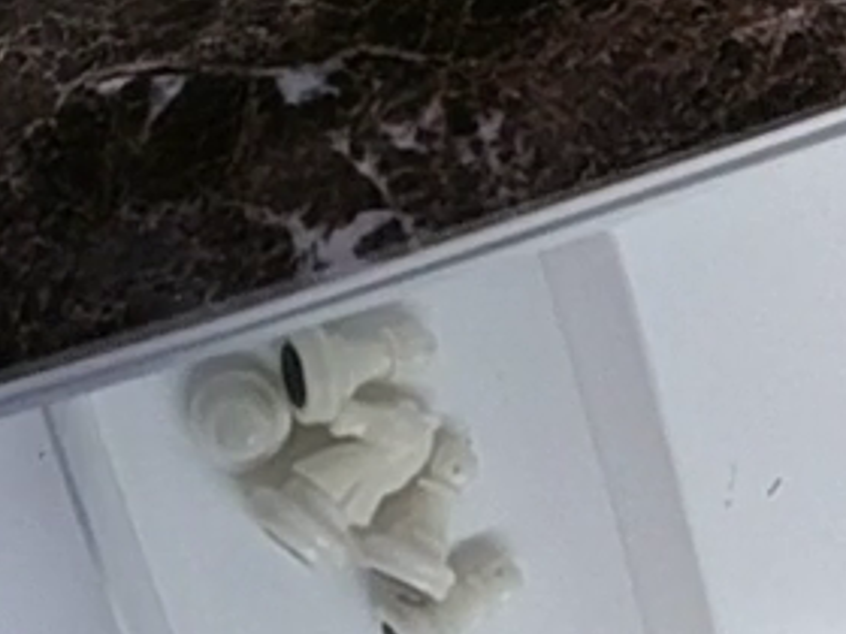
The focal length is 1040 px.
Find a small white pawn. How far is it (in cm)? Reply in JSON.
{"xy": [409, 541], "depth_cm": 16.4}
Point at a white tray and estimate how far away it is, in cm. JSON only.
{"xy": [817, 400], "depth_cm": 17.6}
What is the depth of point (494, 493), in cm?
16.7
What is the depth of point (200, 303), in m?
0.17
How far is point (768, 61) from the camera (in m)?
0.18
